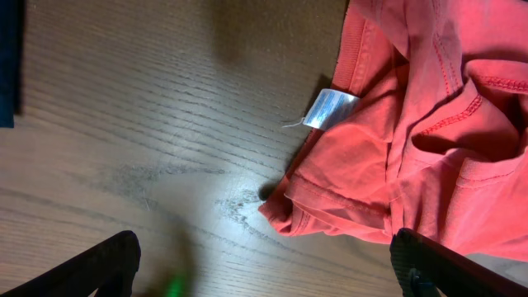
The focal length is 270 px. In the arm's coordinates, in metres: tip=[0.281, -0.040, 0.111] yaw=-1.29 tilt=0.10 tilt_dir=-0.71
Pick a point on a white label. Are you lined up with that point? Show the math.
White label: at (330, 107)
Where the gripper would land: (252, 130)
Error right in the image ~ 0.058 m
Error up in the image ~ 0.020 m
Image right, in the arm's axes = (cos(yaw), sin(yaw)) = (cos(-1.29), sin(-1.29)) = (0.277, -0.961)
Image up, in the arm's axes = (-sin(yaw), cos(yaw)) = (0.961, 0.277)
Move = error right * image right + error up * image up = 0.058 * (0.277, -0.961) + 0.020 * (0.961, 0.277) = (0.035, -0.050) m
Goal = tip + move = (0.281, -0.040) + (0.035, -0.050) = (0.316, -0.090) m
Length of the move = sqrt(0.035**2 + (-0.050)**2) = 0.061 m
Lined up (within 0.02 m)? 0.061 >= 0.02, so no
